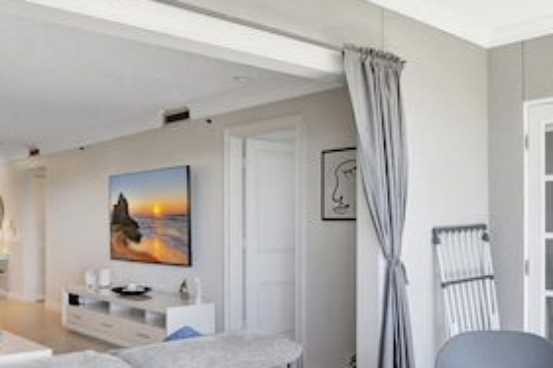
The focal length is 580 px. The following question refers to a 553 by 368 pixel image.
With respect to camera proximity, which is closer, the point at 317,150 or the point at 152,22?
the point at 152,22

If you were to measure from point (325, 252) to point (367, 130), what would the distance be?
65.0 inches

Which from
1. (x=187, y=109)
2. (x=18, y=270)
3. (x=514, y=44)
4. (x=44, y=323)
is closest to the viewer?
(x=514, y=44)

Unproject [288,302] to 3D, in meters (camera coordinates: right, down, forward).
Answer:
(0.12, 1.13, 5.50)

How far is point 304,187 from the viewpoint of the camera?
15.8 ft

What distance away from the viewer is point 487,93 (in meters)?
4.13

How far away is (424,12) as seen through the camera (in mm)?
3634

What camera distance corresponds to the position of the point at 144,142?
6849 mm

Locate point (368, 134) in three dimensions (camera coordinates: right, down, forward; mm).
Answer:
(524, -272, 3252)

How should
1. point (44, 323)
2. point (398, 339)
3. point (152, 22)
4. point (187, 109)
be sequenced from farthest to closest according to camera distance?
point (44, 323), point (187, 109), point (398, 339), point (152, 22)

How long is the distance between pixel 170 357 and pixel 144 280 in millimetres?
4352

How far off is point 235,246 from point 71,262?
12.6 ft

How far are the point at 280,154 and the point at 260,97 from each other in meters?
0.73

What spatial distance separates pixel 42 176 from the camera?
954 cm

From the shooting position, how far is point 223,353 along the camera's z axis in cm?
271

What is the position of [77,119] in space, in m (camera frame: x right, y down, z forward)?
(-2.26, -0.74, 6.88)

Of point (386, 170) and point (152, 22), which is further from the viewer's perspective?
point (386, 170)

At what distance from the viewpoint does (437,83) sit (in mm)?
3750

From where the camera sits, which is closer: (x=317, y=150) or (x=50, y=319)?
(x=317, y=150)

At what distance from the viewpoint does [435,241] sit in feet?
11.8

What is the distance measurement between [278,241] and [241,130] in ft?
3.63

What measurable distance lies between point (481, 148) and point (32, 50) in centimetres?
324

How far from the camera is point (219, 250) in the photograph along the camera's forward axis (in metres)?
5.65
